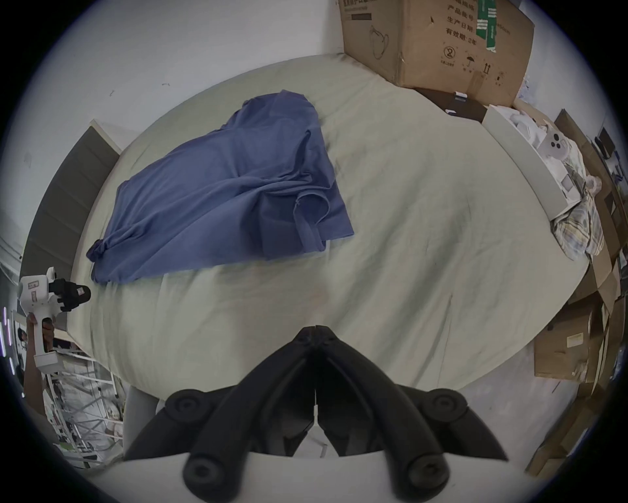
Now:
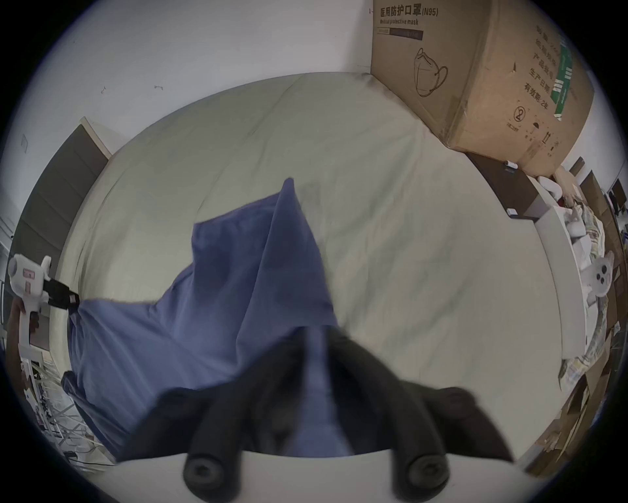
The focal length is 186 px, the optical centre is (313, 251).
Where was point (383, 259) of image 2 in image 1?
[345, 125]
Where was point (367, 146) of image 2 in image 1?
[335, 89]
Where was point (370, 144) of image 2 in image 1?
[337, 88]
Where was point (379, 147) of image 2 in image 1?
[343, 89]
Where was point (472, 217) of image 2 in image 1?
[409, 111]
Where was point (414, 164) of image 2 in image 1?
[367, 93]
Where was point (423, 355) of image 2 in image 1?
[380, 159]
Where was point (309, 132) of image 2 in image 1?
[297, 89]
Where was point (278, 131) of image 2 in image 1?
[276, 91]
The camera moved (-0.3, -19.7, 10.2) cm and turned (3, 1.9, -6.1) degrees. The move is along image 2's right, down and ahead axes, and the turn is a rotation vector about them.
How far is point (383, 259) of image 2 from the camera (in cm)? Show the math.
Match in image 1: (345, 125)
Lens distortion: too large to triangulate
Depth: about 17.3 cm
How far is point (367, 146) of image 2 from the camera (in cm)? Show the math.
Match in image 1: (335, 89)
Lens distortion: too large to triangulate
Depth: about 25.0 cm
